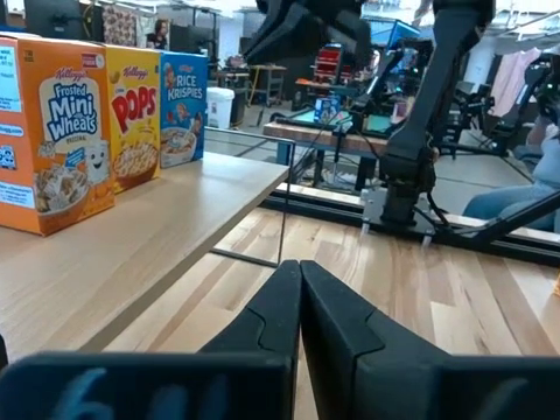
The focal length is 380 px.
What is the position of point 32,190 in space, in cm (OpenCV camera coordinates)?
(-15.6, -1.2, 23.1)

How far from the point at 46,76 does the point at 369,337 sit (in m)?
0.244

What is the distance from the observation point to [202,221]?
29.8 centimetres

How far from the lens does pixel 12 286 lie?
0.622 feet

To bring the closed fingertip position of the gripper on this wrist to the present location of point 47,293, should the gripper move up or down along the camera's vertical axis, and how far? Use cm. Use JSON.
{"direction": "down", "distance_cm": 2.3}

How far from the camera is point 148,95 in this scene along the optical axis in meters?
0.349

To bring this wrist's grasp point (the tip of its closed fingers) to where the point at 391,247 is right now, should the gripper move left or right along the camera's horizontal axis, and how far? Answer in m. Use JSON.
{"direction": "right", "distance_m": 0.179}

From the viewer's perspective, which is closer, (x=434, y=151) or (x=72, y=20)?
(x=434, y=151)

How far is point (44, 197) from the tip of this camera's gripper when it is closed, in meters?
0.207

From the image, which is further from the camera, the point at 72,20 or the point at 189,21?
the point at 189,21

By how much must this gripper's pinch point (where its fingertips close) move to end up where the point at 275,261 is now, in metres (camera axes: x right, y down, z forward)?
(-0.013, 0.055, 0.442)

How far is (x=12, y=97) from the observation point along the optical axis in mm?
212

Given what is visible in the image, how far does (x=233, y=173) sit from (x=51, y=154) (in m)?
0.214

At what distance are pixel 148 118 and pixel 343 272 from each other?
336 millimetres

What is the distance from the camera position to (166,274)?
222 mm

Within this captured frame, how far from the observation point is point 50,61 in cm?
22.2

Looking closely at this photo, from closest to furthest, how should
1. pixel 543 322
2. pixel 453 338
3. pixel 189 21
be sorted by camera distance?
pixel 453 338
pixel 543 322
pixel 189 21

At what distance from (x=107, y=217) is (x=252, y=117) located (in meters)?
5.068

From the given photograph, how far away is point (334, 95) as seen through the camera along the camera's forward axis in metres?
2.103

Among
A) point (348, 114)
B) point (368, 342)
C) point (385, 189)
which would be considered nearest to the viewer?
point (368, 342)

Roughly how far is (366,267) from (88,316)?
44.8 cm

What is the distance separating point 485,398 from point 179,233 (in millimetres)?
254

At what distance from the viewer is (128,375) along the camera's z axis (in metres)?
0.034

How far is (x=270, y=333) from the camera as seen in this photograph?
64 millimetres

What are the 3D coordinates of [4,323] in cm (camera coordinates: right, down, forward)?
(-12.4, 5.1, 16.4)

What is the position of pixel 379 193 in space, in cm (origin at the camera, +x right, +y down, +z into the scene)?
(19.1, -3.2, 73.2)

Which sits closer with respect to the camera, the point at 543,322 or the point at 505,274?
the point at 543,322
